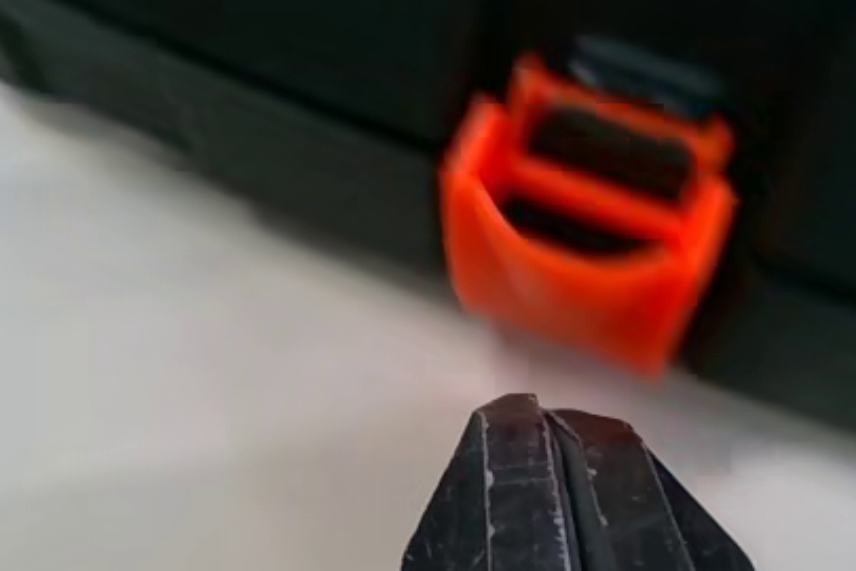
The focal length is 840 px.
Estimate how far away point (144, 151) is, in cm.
13.4
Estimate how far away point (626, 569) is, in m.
0.064
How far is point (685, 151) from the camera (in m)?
0.088
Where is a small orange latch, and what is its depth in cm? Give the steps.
Pixel: (590, 201)
Endpoints: (539, 332), (620, 103)
Apparent size = √((620 - 539)² + (332 - 103)²) = 243 px
Physical size ≈ 2.7 cm
Distance = focal length · physical size / apparent size = 840 · 2.7 / 243 = 9.3 cm
